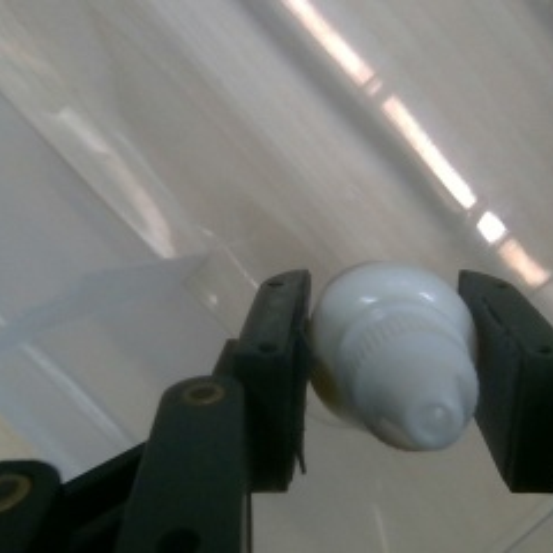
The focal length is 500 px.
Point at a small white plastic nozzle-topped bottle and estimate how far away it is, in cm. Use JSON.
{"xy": [392, 328], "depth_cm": 7.7}
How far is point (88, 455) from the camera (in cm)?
19.7
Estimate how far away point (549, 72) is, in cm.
17.8
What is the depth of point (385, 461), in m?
0.199
